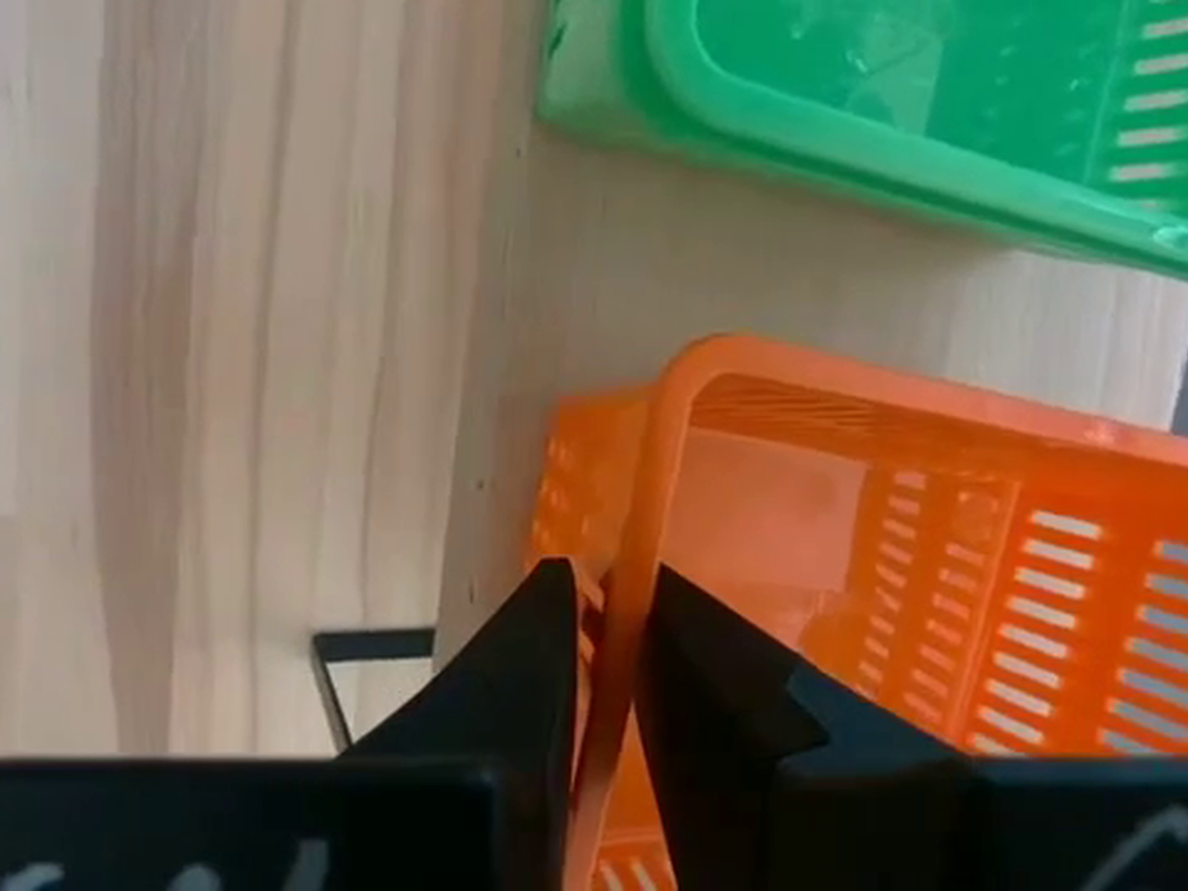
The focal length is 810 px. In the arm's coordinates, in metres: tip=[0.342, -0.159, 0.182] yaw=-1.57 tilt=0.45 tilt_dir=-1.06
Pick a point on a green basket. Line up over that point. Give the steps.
Green basket: at (1102, 127)
Where the gripper would land: (526, 531)
Gap right in the picture ≈ 0.126 m
Gap up in the picture ≈ 0.078 m
Picture right, in the arm's axes = (cos(yaw), sin(yaw)) = (cos(-1.57), sin(-1.57)) = (0.001, -1.000)
Picture up, in the arm's axes = (-sin(yaw), cos(yaw)) = (1.000, 0.001)
Move = gap right × picture right + gap up × picture up = 0.126 × (0.001, -1.000) + 0.078 × (1.000, 0.001) = (0.078, -0.126) m
New position = tip + move = (0.342, -0.159) + (0.078, -0.126) = (0.420, -0.285) m
Length of the move = √(0.078² + (-0.126)²) = 0.148 m
Lined up to begin with (within 0.02 m)? 0.148 ≥ 0.02, so no
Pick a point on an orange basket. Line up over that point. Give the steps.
Orange basket: at (1038, 568)
Where the gripper would land: (526, 531)
Gap right in the picture ≈ 0.107 m
Gap up in the picture ≈ -0.013 m
Picture right, in the arm's axes = (cos(yaw), sin(yaw)) = (cos(-1.57), sin(-1.57)) = (0.001, -1.000)
Picture up, in the arm's axes = (-sin(yaw), cos(yaw)) = (1.000, 0.001)
Move = gap right × picture right + gap up × picture up = 0.107 × (0.001, -1.000) + (-0.013) × (1.000, 0.001) = (-0.013, -0.107) m
New position = tip + move = (0.342, -0.159) + (-0.013, -0.107) = (0.329, -0.266) m
Length of the move = √((-0.013)² + (-0.107)²) = 0.108 m
Lined up to begin with (within 0.02 m)? 0.108 ≥ 0.02, so no
